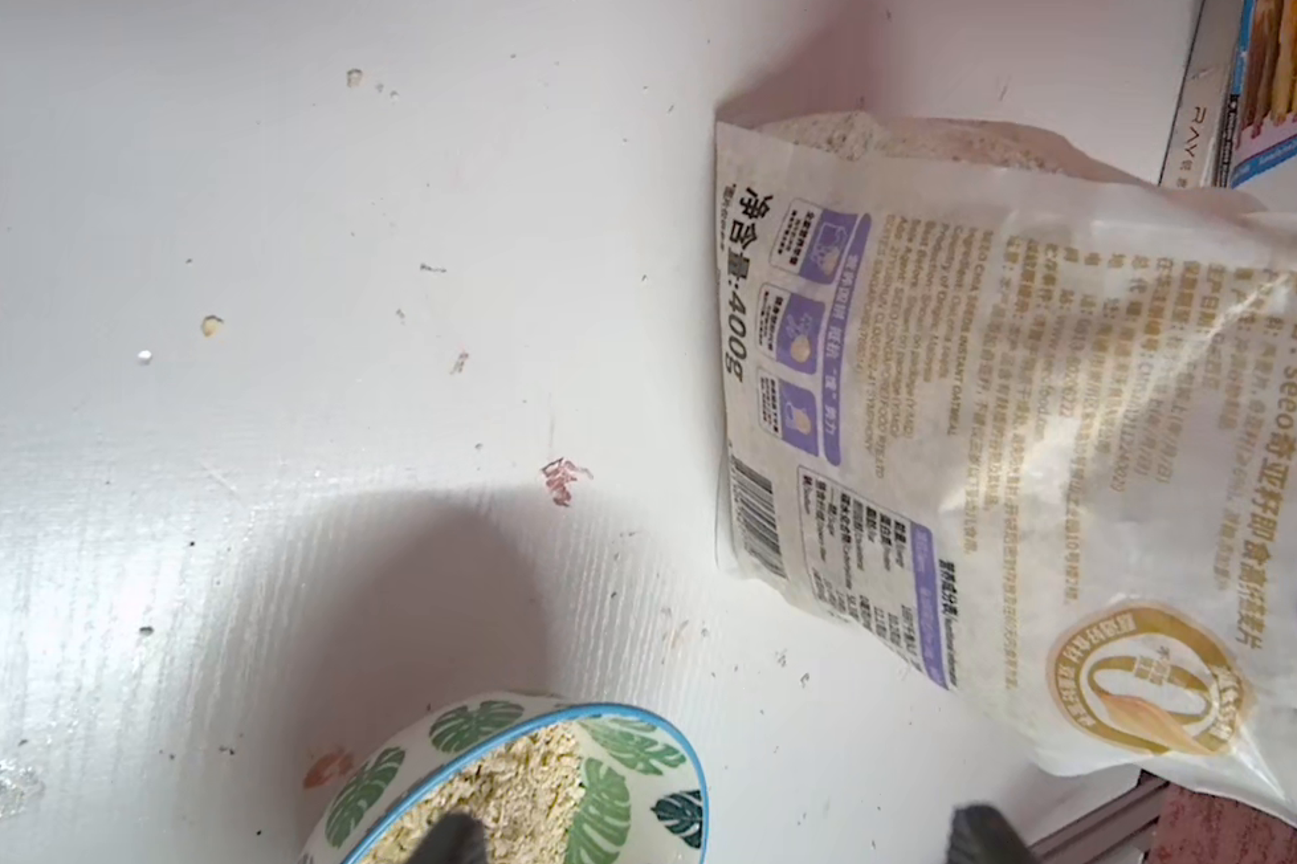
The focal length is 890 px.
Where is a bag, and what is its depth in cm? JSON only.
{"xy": [1218, 475], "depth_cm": 18.8}
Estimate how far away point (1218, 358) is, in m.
0.18
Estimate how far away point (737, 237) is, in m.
0.26
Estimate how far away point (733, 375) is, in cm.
27.4
